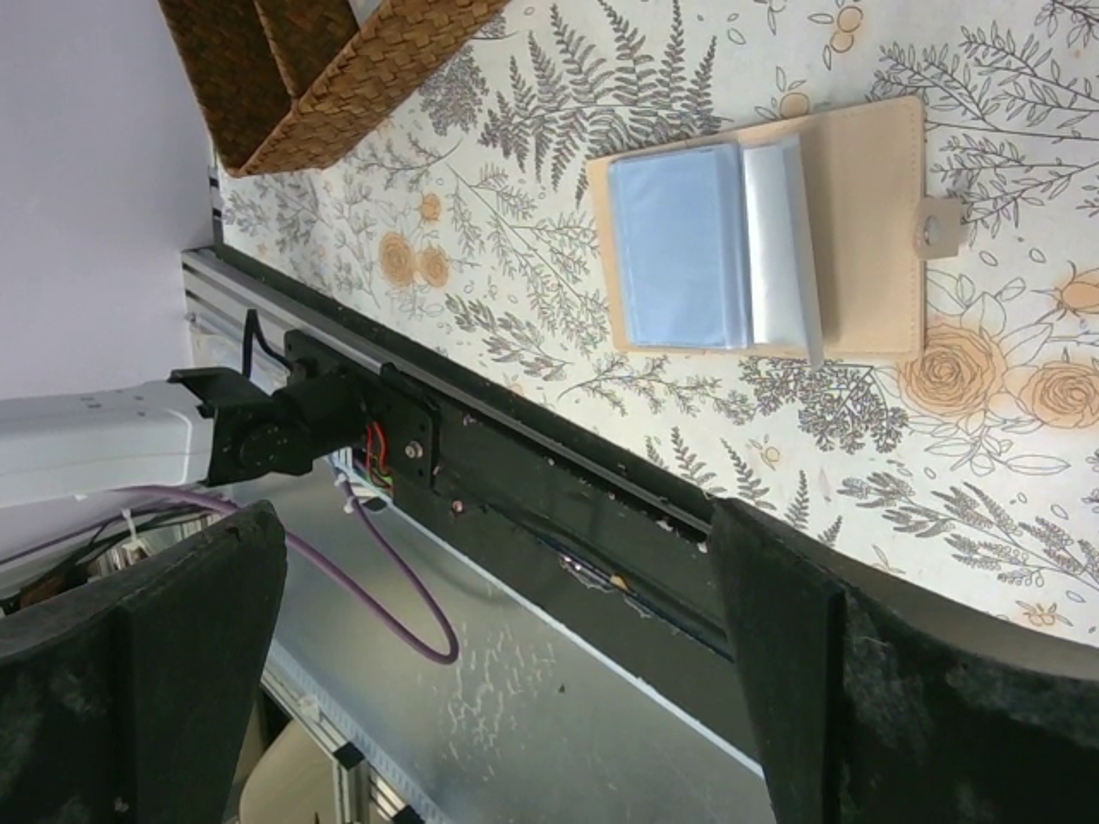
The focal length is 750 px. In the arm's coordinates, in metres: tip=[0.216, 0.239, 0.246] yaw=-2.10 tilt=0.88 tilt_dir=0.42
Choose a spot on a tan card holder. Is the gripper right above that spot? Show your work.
Tan card holder: pixel (886, 230)
Spot straight below the gripper: (901, 300)
Gap right in the image ≈ -0.010 m
Gap up in the image ≈ 0.027 m
Image right, in the arm's axes = (cos(yaw), sin(yaw)) = (cos(-2.10), sin(-2.10)) = (-0.505, -0.863)
Image up, in the arm's axes = (-sin(yaw), cos(yaw)) = (0.863, -0.505)
Move = gap right × image right + gap up × image up = -0.010 × (-0.505, -0.863) + 0.027 × (0.863, -0.505) = (0.028, -0.005) m
Target = tip + move = (0.216, 0.239) + (0.028, -0.005) = (0.244, 0.234) m
Length of the move = √(0.028² + (-0.005)²) = 0.028 m
Lined up (within 0.02 m)? 0.028 ≥ 0.02, so no
